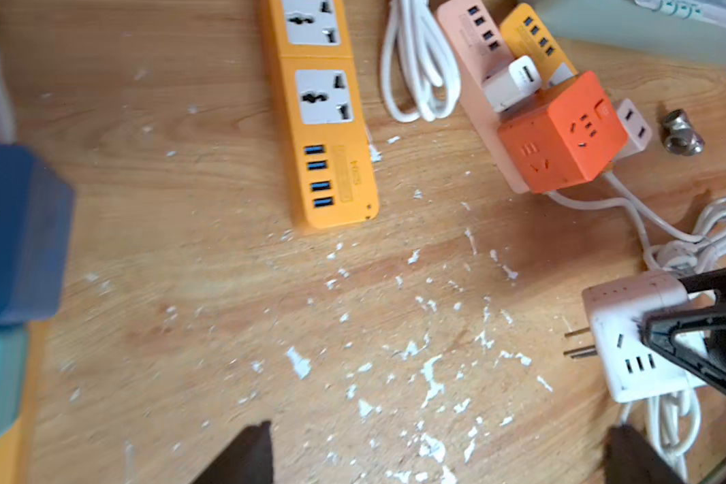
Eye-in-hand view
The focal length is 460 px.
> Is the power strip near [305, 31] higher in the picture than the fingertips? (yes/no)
Yes.
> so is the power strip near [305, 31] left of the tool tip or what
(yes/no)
Yes.
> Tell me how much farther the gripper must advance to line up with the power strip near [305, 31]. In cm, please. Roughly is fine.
Still 24 cm.
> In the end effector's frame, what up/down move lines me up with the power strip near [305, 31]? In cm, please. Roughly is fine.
You'd move 4 cm up.
